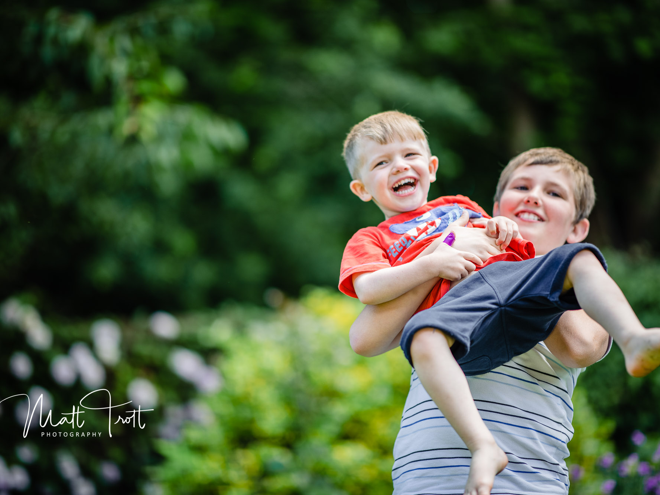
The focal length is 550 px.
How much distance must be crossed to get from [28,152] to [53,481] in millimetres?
2481

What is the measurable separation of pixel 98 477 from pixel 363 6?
6255 millimetres

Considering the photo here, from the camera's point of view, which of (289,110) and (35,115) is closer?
(35,115)

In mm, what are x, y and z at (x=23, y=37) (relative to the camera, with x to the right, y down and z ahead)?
(-2013, -1380, 3655)

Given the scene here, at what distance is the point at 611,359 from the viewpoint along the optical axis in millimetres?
3659

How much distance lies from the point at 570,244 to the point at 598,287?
4.5 inches

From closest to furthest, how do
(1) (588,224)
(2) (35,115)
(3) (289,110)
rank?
(1) (588,224), (2) (35,115), (3) (289,110)

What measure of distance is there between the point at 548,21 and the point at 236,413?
21.1ft

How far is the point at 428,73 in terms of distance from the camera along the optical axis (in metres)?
7.81

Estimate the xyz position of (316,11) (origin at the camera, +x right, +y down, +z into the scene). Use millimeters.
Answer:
(-184, -3190, 7424)

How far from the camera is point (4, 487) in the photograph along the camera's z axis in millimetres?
3965

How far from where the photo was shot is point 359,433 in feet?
11.7

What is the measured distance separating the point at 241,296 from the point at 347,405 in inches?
177

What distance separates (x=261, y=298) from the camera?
7953mm

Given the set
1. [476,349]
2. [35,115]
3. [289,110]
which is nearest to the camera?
[476,349]

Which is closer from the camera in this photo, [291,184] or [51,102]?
[51,102]

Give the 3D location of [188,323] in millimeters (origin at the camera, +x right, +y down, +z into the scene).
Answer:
(-1293, 702, 5068)

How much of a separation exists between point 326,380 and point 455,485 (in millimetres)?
2513

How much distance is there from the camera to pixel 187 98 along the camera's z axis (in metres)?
7.38

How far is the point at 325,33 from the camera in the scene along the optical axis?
7.40 meters

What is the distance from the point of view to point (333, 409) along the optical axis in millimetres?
3580

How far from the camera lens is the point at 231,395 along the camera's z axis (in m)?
3.85

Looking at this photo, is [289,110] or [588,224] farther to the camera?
[289,110]
